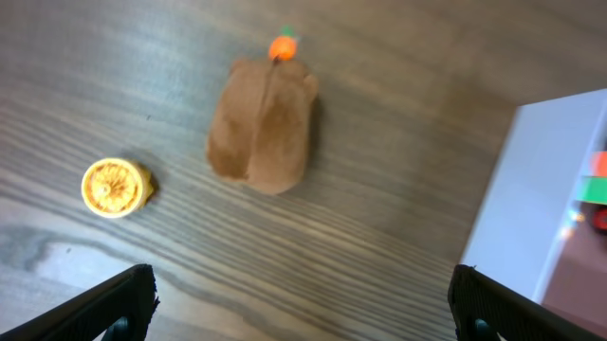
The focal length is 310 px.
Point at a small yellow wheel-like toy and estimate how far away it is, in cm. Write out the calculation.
Location: (117, 188)
Endpoints: (117, 158), (117, 217)
Apparent size = 217 - 158 = 59 px
Actual size: about 5.1 cm
Distance = focal length * actual size / apparent size = 310 * 5.1 / 59 = 26.8 cm
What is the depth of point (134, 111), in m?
0.28
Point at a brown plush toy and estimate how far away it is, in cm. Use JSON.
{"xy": [258, 137], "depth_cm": 20.8}
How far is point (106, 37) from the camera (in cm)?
27.8
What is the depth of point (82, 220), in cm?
28.1
